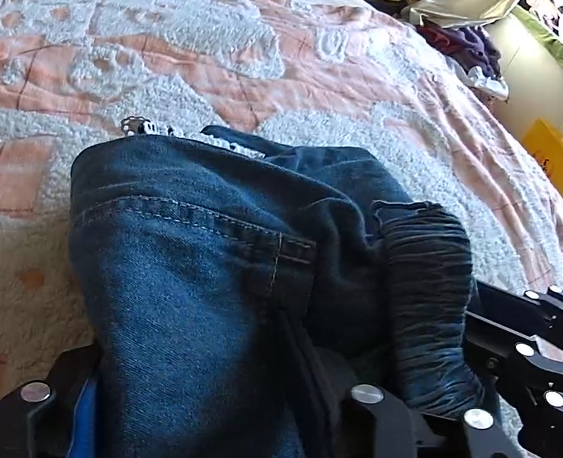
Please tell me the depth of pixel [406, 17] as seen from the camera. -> Roughly 141cm
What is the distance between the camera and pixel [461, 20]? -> Roughly 134cm
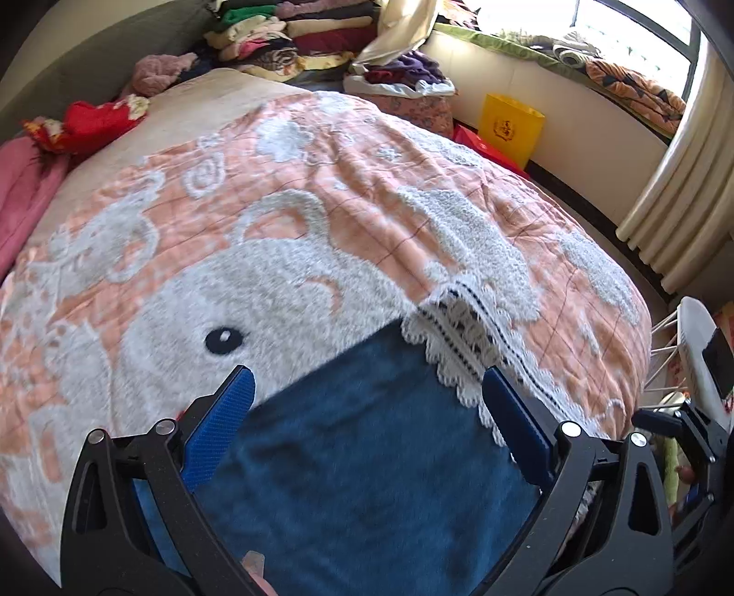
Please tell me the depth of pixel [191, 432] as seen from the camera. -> Roughly 6cm
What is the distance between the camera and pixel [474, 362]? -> Roughly 17cm
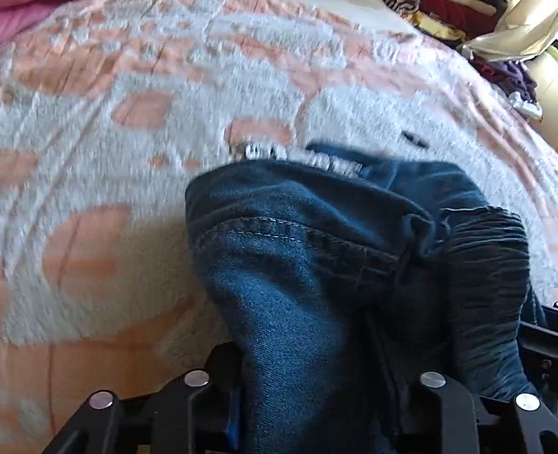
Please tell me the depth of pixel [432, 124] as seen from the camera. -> Roughly 32cm
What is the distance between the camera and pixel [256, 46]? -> Roughly 32cm
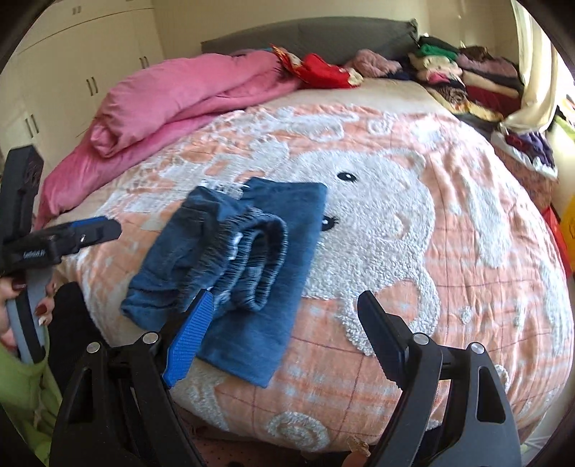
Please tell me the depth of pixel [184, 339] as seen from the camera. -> Roughly 8cm
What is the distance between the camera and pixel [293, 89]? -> Roughly 91cm
